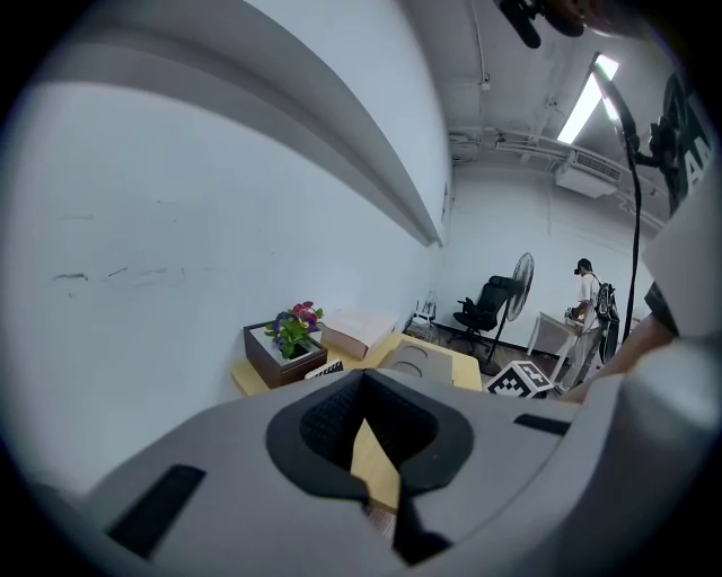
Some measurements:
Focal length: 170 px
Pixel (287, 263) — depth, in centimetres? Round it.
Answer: 48 centimetres
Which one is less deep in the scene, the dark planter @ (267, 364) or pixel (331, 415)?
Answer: Pixel (331, 415)
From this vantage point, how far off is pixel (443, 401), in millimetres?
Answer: 67 millimetres
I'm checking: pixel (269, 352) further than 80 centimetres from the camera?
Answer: No
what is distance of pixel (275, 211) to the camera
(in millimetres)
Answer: 407 millimetres
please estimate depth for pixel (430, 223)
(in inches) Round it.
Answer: 60 inches
